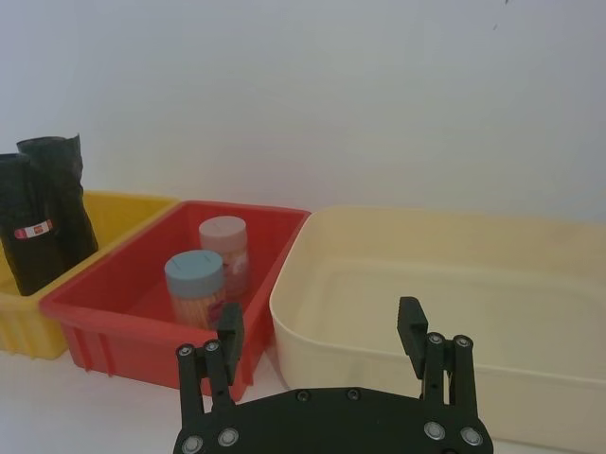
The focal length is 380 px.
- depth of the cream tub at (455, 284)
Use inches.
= 17.4
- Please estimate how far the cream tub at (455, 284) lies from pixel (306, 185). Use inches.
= 9.3
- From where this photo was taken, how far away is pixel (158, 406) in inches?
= 11.4
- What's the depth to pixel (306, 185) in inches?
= 21.0
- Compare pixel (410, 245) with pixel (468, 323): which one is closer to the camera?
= pixel (468, 323)
